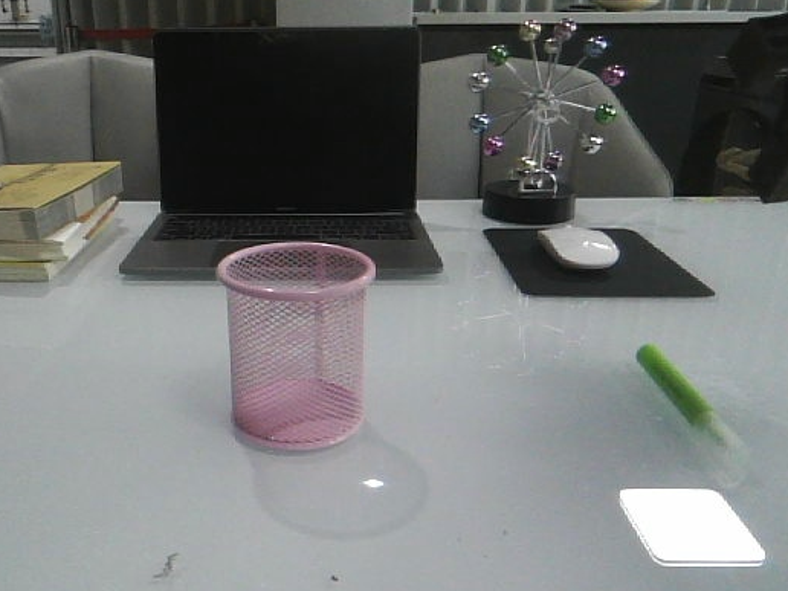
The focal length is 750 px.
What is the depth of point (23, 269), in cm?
69.4
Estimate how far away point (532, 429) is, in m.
0.46
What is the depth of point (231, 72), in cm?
85.4
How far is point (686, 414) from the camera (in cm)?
44.4
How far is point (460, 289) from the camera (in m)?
0.68
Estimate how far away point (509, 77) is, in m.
1.14
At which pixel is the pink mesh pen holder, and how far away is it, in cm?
(298, 309), 39.4 cm
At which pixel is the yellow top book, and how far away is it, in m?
(19, 206), 0.688 m
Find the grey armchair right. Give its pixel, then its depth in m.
(489, 118), 1.139 m
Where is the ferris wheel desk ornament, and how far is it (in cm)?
(532, 194), 87.7 cm
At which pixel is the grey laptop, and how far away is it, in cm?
(263, 136), 86.6 cm
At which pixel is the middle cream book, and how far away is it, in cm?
(58, 246), 69.7 cm
